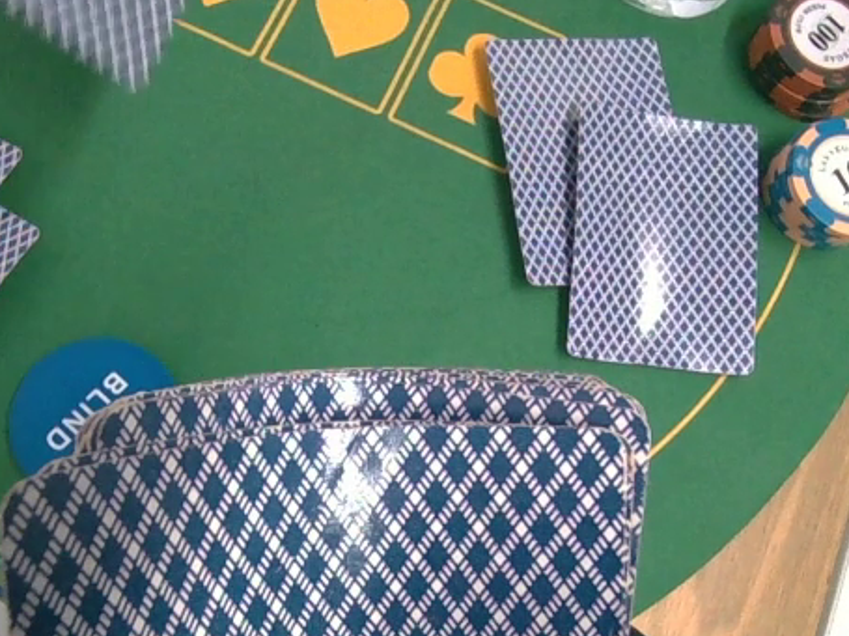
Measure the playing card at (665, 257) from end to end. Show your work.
Actual size ≈ 8.2 cm
Endpoints: (659, 364), (674, 118)
Size in the image = sqrt((674 - 659)^2 + (364 - 118)^2) = 246 px
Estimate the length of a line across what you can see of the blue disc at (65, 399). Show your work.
Actual size ≈ 4.4 cm
Endpoints: (9, 437), (141, 349)
Size in the image = sqrt((141 - 9)^2 + (437 - 349)^2) = 159 px
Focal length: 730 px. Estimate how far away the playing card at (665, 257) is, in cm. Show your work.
Depth = focal length * actual size / size in the image = 730 * 8.2 / 246 = 24.3 cm
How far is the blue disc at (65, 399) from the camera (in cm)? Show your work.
Depth = focal length * actual size / size in the image = 730 * 4.4 / 159 = 20.2 cm
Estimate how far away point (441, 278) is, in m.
0.228
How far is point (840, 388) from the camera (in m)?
0.236
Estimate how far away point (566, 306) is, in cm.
23.0
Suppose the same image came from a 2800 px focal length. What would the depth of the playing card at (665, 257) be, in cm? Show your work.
Depth = focal length * actual size / size in the image = 2800 * 8.2 / 246 = 93.3 cm
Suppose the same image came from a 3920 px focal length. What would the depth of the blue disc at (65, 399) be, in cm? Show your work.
Depth = focal length * actual size / size in the image = 3920 * 4.4 / 159 = 108.5 cm
